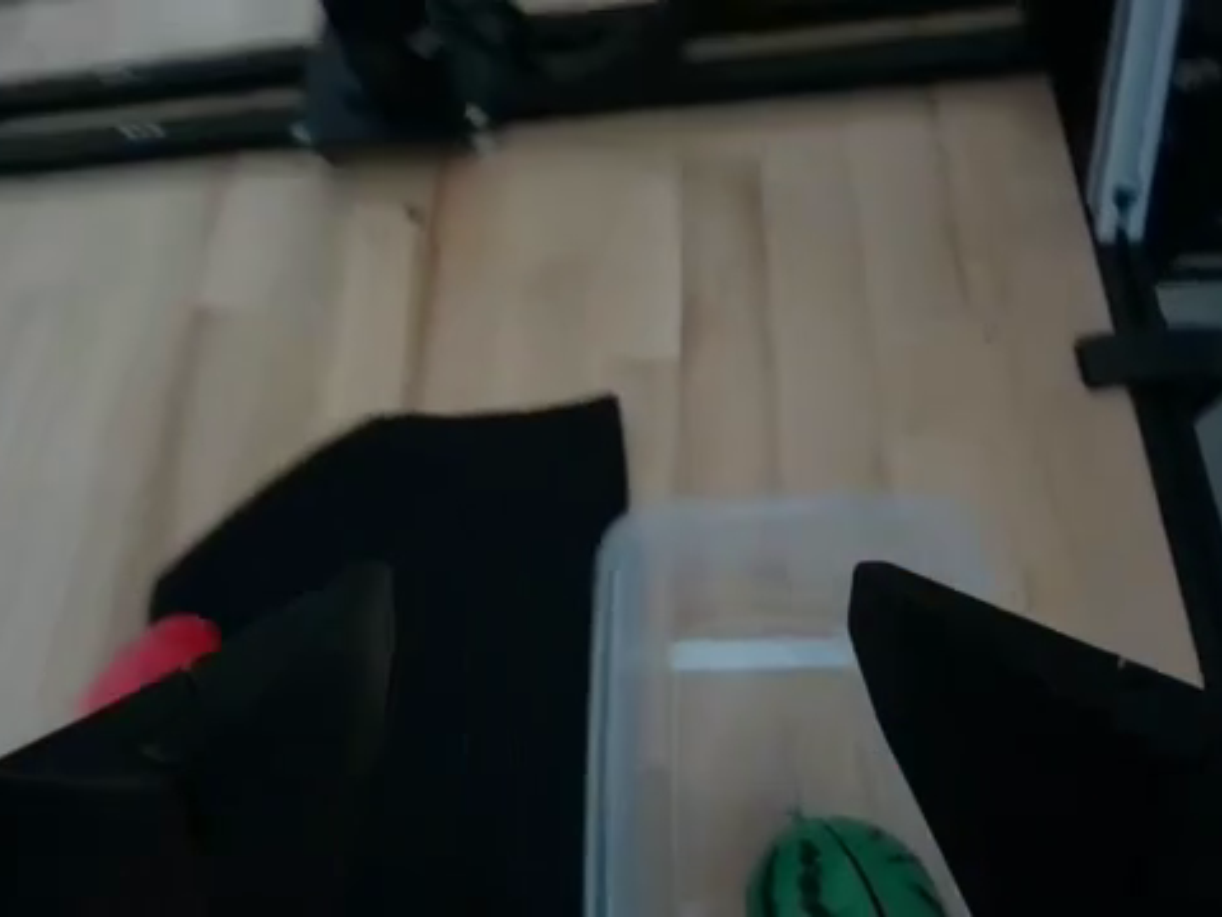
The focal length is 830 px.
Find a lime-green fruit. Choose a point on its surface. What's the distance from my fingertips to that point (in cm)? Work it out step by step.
Where the fingertips would meet: pixel (629, 609), depth ≈ 11.0 cm
Lime-green fruit: pixel (838, 869), depth ≈ 27.6 cm
Ahead = object depth - fingertip depth = 27.6 - 11.0 = 16.6 cm
Right of the fingertips ≈ 8.6 cm
Down from the fingertips ≈ 11.7 cm
Total distance = √(ahead² + right² + down²) = √(16.6² + 8.6² + 11.7²) = 22.1 cm
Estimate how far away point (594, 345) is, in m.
0.43
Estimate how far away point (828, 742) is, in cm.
32.9
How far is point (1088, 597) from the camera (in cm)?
33.7
